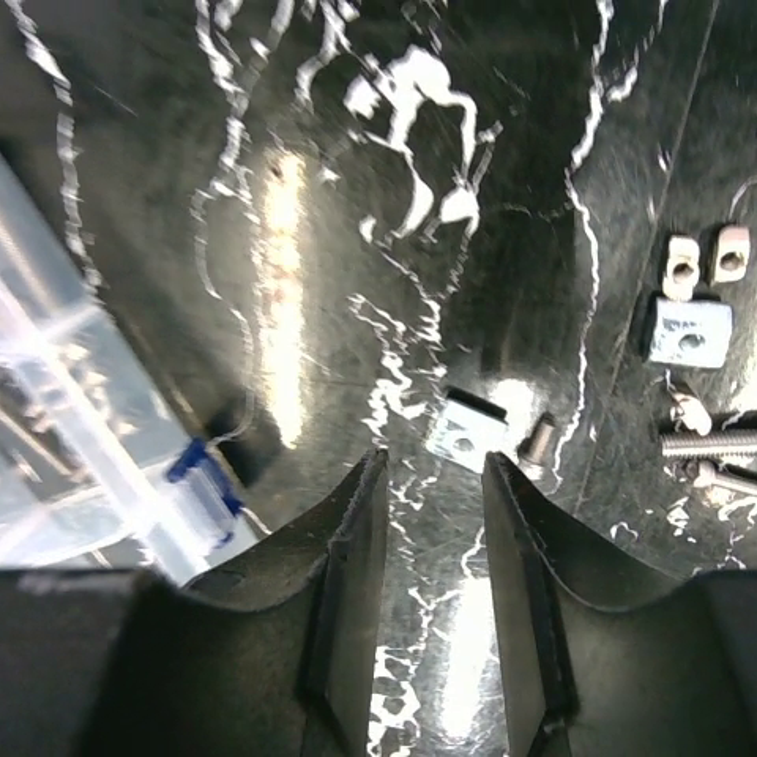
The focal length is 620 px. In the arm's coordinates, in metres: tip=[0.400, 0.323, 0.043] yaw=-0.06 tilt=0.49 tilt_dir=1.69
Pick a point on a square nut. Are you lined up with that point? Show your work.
Square nut: at (693, 331)
Spot straight below the gripper: (445, 409)
Gap right in the picture ~ 0.063 m
Gap up in the picture ~ 0.028 m
Picture right, in the arm's axes = (cos(yaw), sin(yaw)) = (cos(-0.06), sin(-0.06)) = (0.998, -0.060)
Picture up, in the arm's axes = (-sin(yaw), cos(yaw)) = (0.060, 0.998)
Move = gap right * picture right + gap up * picture up = 0.063 * (0.998, -0.060) + 0.028 * (0.060, 0.998) = (0.065, 0.024) m
Goal = tip + move = (0.400, 0.323) + (0.065, 0.024) = (0.465, 0.347) m
Distance to move = sqrt(0.065**2 + 0.024**2) = 0.069 m
Lined up (within 0.02 m)? 0.069 >= 0.02, so no
